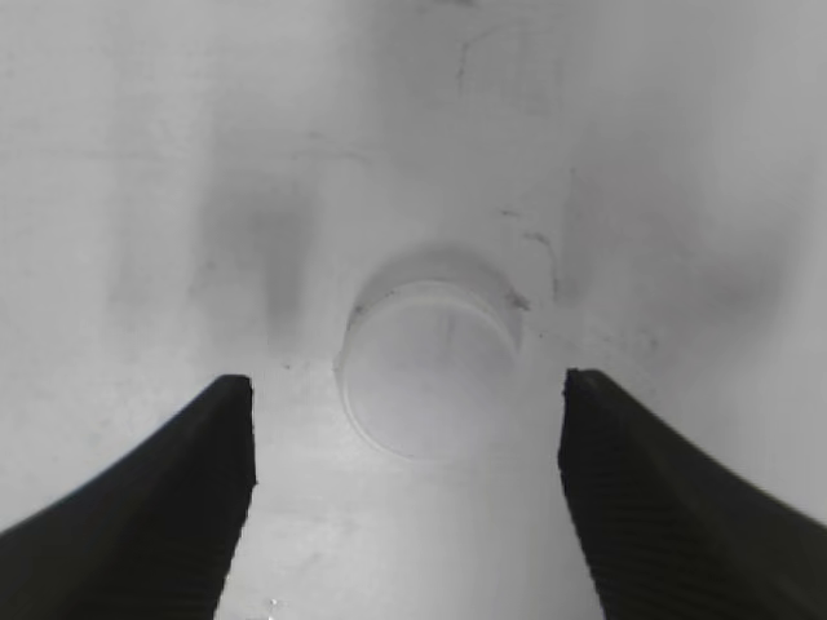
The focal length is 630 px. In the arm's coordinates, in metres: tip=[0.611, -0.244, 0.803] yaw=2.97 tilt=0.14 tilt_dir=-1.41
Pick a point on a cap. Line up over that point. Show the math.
Cap: pixel (429, 370)
Where the gripper would land: (412, 374)
Gap right in the picture ≈ 0.004 m
Gap up in the picture ≈ 0.002 m
Picture right, in the arm's axes = (cos(yaw), sin(yaw)) = (cos(2.97), sin(2.97)) = (-0.985, 0.171)
Picture up, in the arm's axes = (-sin(yaw), cos(yaw)) = (-0.171, -0.985)
Move = gap right × picture right + gap up × picture up = 0.004 × (-0.985, 0.171) + 0.002 × (-0.171, -0.985) = (-0.004, -0.001) m
New position = tip + move = (0.611, -0.244) + (-0.004, -0.001) = (0.607, -0.245) m
Length of the move = √((-0.004)² + (-0.001)²) = 0.004 m
Lined up already (within 0.02 m)? 0.004 < 0.02, so yes
